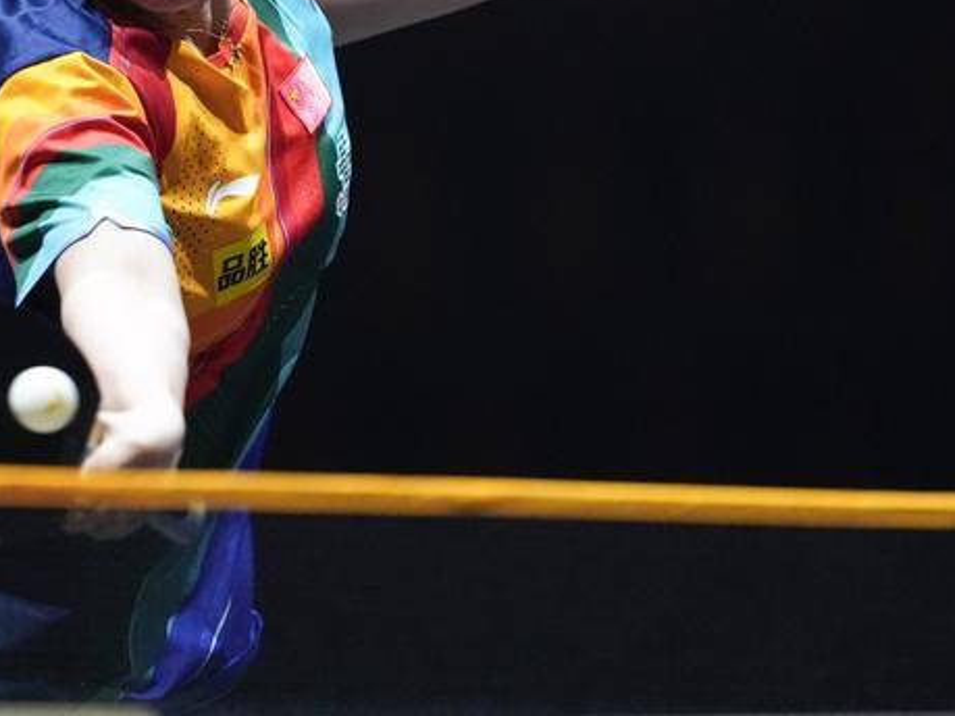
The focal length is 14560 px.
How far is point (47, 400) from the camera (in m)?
8.814
